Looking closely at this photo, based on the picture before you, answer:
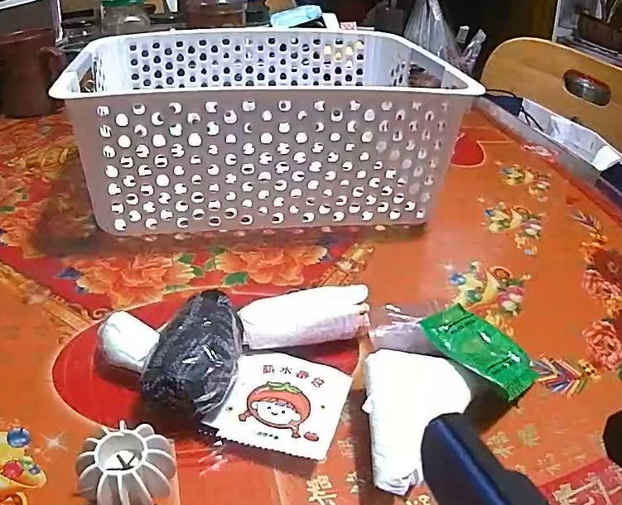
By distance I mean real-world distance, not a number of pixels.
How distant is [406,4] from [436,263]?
0.899 metres

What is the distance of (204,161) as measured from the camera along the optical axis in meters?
0.324

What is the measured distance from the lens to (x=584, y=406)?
277 mm

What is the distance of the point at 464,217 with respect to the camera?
445mm

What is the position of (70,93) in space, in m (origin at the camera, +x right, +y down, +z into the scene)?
(-0.146, -0.101, 0.282)

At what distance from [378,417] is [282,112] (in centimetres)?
19.1

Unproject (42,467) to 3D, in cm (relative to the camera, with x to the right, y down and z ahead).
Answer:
(-12.8, 10.7, 21.0)

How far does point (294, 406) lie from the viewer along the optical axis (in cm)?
25.0

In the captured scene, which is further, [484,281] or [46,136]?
[46,136]

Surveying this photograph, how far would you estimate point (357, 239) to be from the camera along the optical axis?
0.398 metres

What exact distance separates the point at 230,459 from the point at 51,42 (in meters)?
0.578

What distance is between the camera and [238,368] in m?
0.270

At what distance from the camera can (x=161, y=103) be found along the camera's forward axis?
29.4 cm

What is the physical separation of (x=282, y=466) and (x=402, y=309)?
0.463ft

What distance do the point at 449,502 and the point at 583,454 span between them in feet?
0.684

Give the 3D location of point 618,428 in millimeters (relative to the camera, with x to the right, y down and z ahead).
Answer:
(104, 55, 138)

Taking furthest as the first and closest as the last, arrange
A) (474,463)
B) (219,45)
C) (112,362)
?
(219,45), (112,362), (474,463)

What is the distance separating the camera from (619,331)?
335 mm

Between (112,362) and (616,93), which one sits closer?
(112,362)

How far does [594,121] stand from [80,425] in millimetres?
911

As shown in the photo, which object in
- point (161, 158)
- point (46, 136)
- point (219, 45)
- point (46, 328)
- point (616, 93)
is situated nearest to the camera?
point (46, 328)

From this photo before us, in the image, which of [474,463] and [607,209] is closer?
[474,463]

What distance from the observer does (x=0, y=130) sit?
0.543 m
